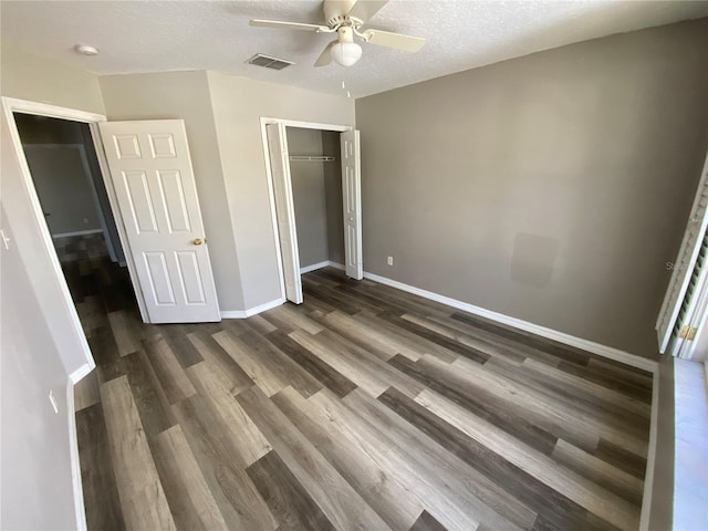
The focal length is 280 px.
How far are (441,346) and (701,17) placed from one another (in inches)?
114

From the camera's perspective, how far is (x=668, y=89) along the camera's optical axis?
6.44 feet

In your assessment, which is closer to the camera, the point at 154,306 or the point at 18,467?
the point at 18,467

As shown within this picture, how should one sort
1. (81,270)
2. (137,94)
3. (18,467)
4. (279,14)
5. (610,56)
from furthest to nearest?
(81,270) → (137,94) → (610,56) → (279,14) → (18,467)

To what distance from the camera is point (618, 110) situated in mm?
2146

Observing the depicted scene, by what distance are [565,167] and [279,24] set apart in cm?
244

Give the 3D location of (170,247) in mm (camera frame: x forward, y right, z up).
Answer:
(2994, -1929, 192)

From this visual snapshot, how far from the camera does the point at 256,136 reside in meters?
3.07

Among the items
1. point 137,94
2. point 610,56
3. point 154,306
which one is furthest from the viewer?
point 154,306

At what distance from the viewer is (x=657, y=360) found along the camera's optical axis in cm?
232

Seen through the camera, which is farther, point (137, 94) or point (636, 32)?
point (137, 94)

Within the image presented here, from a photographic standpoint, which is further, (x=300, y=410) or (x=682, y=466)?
(x=300, y=410)

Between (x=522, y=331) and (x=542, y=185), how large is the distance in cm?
148

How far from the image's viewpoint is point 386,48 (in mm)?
2258

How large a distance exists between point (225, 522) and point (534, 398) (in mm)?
2150

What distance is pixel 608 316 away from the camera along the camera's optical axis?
8.19 ft

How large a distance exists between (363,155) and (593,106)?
8.18ft

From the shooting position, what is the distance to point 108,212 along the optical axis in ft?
15.7

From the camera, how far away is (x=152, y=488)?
158 centimetres

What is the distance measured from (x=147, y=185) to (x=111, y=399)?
1929mm

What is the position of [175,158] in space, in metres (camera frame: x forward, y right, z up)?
(2.73, -1.72, 1.03)

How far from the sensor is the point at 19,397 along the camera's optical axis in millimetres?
1272

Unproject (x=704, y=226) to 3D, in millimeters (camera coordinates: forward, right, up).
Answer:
(1490, 1836, 206)
